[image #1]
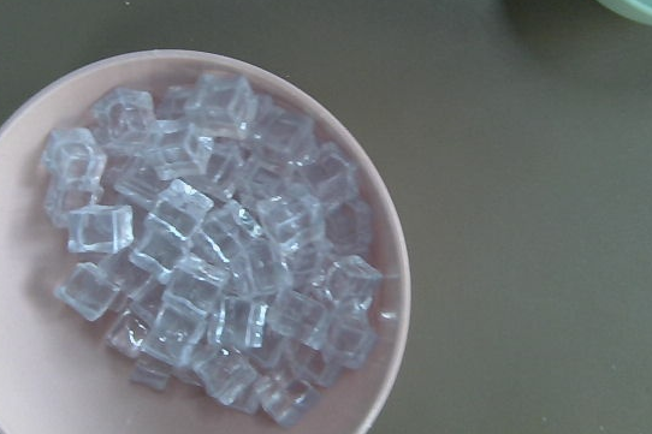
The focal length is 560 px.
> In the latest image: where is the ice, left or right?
Left.
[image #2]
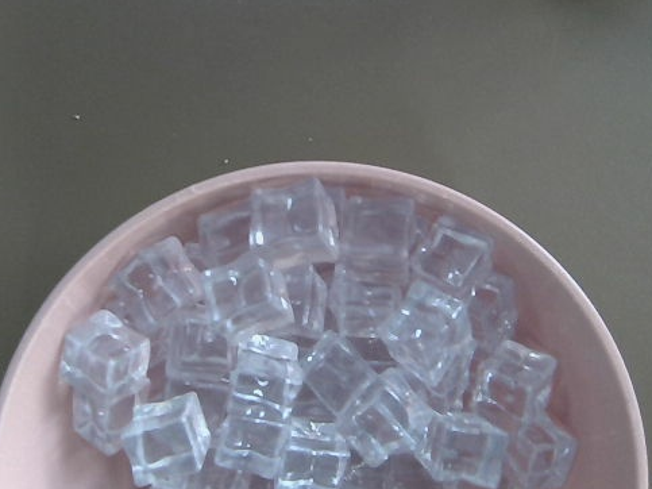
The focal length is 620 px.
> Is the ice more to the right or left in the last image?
Left.
